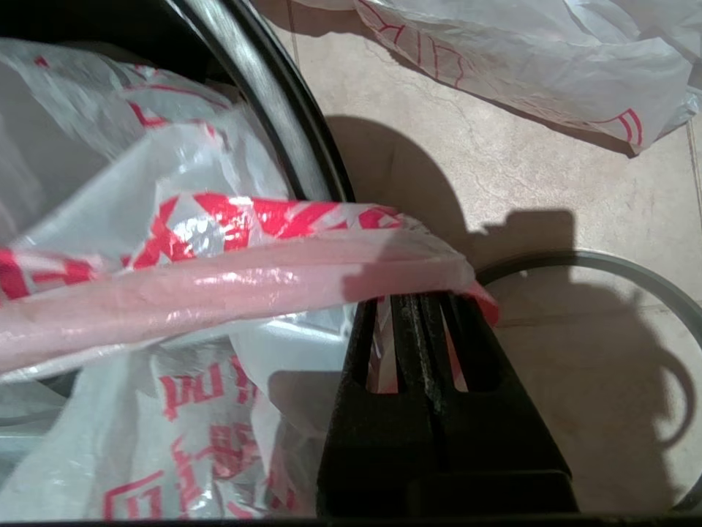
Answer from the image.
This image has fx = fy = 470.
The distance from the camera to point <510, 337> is 39 cm.
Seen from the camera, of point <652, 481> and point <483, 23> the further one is point <652, 481>.
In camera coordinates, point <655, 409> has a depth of 35 cm.
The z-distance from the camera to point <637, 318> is 35 cm.
